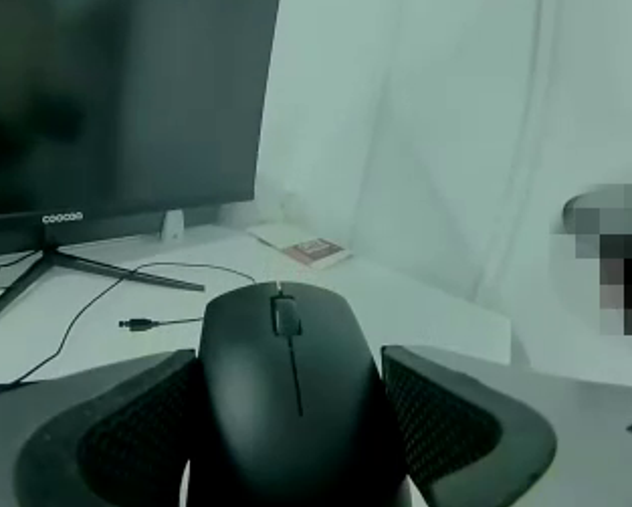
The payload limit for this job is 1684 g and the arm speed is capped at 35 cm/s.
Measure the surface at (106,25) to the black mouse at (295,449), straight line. 36.7cm
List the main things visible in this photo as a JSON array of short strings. ["black computer mouse", "two gripper fingers", "black monitor with stand", "black cable with a plug", "white desk", "flat white item with a red patch", "white wall", "pixelated area at the right edge"]
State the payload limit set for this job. The payload limit is 1684 g.
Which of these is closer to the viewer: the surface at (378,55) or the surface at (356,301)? The surface at (356,301)
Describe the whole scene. A black computer mouse sits between two dark gripper fingers in the foreground, in front of a white desk. On the desk are a black monitor on a stand, a thin black cable and a flat white item with a red patch, with a pale wall behind. Part of the right edge of the photo is pixelated.
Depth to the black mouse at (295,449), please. 7.9cm
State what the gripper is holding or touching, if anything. The gripper is holding a black computer mouse between its two fingers.
